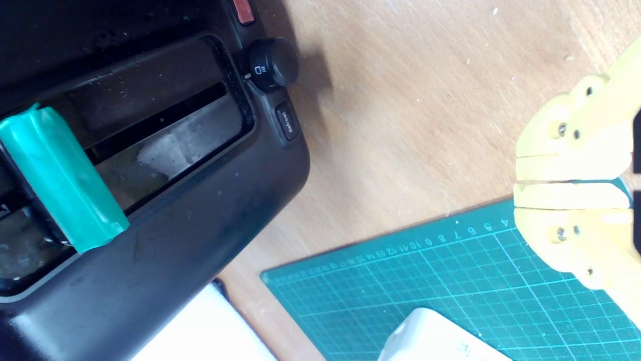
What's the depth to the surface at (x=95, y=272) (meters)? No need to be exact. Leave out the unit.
0.19
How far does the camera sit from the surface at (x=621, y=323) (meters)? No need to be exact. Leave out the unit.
0.31
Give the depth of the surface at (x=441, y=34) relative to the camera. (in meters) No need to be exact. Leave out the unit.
0.27
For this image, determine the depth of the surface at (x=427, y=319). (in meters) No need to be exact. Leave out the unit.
0.40
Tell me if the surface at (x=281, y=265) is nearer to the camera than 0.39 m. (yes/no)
No.
